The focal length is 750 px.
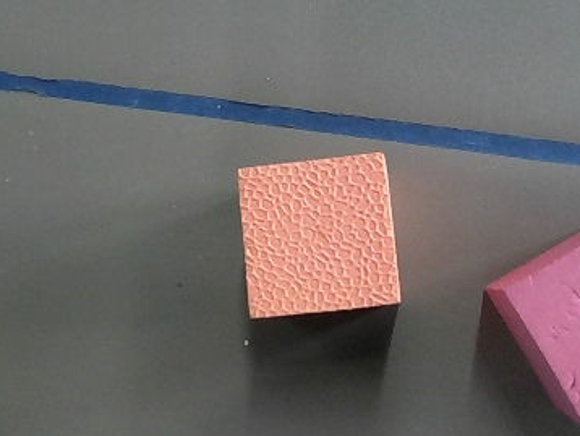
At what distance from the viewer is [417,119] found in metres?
0.351

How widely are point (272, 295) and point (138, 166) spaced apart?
0.379 feet

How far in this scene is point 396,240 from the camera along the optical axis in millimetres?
348

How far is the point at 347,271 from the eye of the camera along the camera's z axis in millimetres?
290

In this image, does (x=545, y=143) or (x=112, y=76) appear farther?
(x=112, y=76)

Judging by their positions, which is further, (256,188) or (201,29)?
(201,29)

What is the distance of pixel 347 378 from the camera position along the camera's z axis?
347 mm

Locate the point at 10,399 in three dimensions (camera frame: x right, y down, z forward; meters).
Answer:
(-0.136, 0.088, 0.370)

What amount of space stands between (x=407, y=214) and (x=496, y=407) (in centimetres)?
9.7

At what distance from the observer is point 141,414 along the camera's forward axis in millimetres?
360

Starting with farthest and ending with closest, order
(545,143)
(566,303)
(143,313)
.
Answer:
(143,313), (545,143), (566,303)

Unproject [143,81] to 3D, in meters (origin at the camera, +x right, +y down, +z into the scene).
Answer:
(-0.072, -0.067, 0.371)

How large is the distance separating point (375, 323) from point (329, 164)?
9.1 centimetres

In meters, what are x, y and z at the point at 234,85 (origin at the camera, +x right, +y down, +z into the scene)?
(-0.027, -0.064, 0.365)

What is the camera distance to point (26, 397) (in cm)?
36.9

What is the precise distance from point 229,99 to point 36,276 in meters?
0.128

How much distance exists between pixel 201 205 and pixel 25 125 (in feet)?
0.325

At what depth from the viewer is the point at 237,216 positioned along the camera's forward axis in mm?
360

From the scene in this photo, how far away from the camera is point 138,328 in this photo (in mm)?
363

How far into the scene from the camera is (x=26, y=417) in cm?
36.9

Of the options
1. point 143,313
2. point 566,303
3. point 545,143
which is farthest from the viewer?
point 143,313

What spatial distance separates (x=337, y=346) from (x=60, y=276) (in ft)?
0.457
